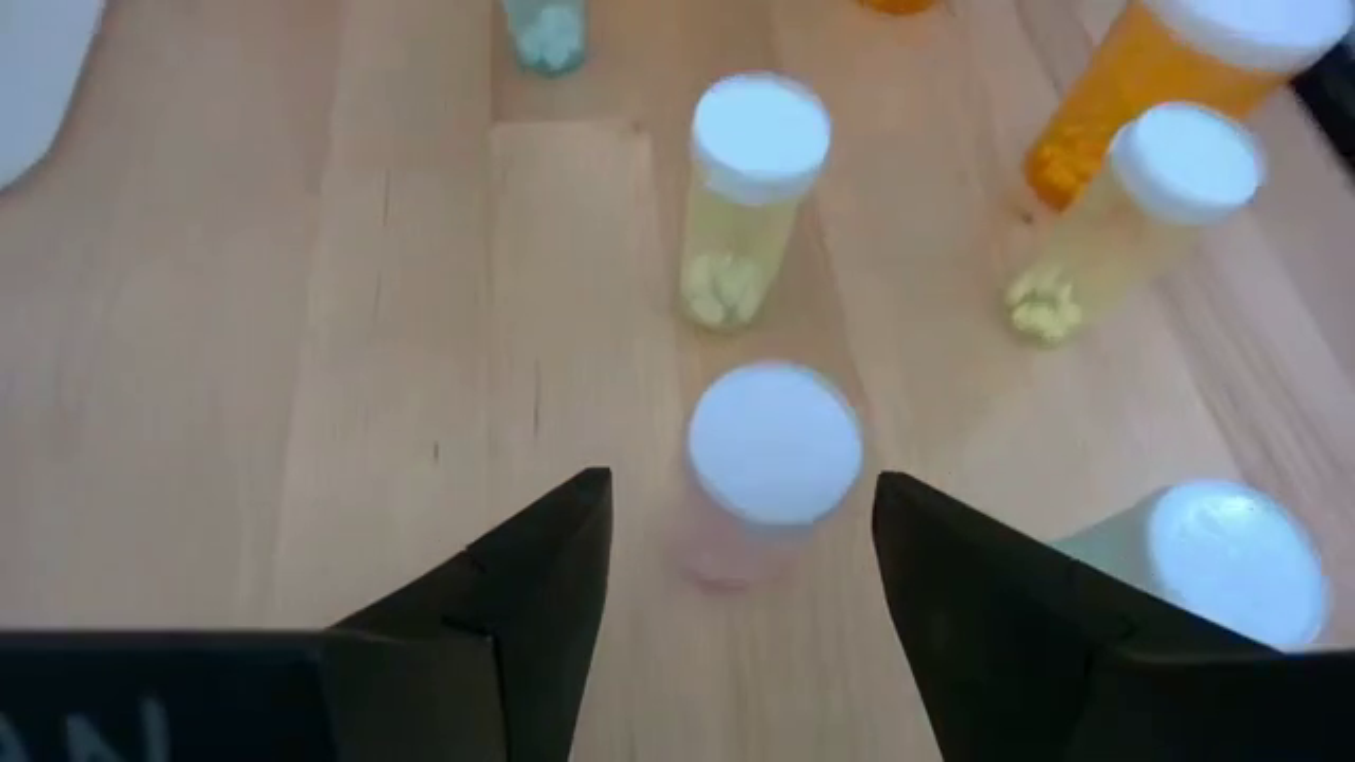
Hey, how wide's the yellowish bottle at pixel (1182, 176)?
1.0 inches
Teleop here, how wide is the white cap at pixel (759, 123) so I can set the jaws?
1.0 inches
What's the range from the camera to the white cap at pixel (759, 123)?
5.1 inches
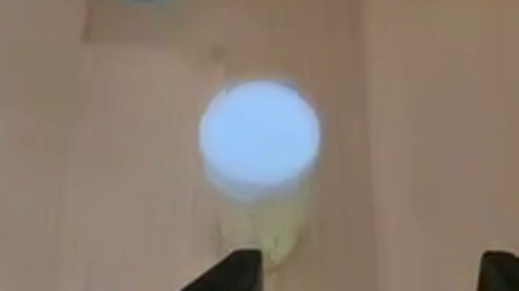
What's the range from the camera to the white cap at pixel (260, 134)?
6.2 inches
